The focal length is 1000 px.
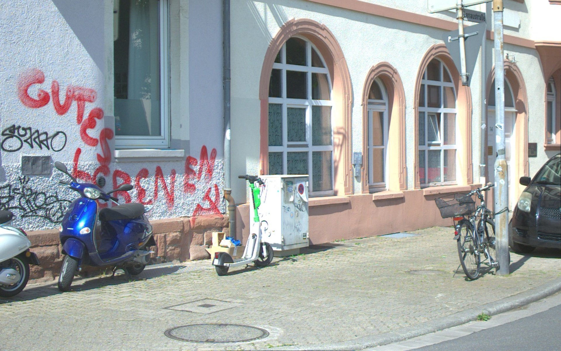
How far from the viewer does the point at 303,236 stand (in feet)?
45.5

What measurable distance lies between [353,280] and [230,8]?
4.20m

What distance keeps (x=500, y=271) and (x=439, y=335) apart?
13.6ft

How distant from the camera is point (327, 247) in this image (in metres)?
15.3

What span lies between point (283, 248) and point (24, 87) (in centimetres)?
445

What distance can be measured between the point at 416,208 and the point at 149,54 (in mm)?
6667

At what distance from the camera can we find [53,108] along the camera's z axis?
11.1 meters

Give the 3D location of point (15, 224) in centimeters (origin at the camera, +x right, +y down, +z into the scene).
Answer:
(-252, 50, 955)

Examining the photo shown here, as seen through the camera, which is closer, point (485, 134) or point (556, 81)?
point (485, 134)

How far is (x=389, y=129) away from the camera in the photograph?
58.9ft

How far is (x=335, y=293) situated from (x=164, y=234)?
9.26ft

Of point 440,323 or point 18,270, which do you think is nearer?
point 440,323

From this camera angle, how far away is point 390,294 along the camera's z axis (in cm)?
1071

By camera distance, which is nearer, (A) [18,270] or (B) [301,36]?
(A) [18,270]

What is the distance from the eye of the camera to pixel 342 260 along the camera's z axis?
13757 mm

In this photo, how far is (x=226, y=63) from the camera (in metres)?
13.6

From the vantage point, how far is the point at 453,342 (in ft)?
27.9

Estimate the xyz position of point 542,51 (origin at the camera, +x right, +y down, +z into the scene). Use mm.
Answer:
(6081, -2764, 23105)

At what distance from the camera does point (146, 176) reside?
12430 millimetres

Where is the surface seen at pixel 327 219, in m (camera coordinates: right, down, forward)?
(0.77, 0.74, 15.64)

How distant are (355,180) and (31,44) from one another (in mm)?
6984

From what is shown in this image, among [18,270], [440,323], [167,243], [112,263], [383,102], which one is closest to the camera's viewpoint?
[440,323]

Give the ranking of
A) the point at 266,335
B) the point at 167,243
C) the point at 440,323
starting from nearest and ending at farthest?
the point at 266,335 → the point at 440,323 → the point at 167,243
